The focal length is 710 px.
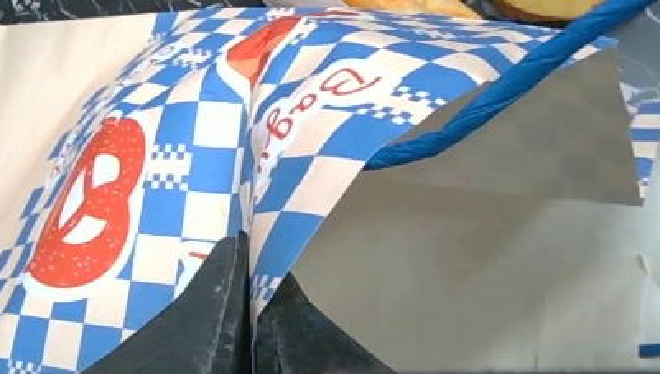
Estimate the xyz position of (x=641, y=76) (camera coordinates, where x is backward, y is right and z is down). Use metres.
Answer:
(-0.436, 0.182, -0.065)

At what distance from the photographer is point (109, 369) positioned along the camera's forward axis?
3.18 inches

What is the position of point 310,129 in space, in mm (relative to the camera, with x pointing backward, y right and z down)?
(-134, -4, -11)

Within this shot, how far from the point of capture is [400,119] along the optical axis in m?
0.129

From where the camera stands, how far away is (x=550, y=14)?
0.429 meters

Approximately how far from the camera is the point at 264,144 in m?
0.139

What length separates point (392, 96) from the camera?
0.134 metres

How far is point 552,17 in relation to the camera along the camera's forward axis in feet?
1.409

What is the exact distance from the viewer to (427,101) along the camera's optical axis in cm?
13.2

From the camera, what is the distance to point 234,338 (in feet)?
0.308

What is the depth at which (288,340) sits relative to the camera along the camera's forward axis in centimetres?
9.1

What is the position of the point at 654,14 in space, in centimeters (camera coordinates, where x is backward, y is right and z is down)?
(-45.2, 19.7, -10.6)
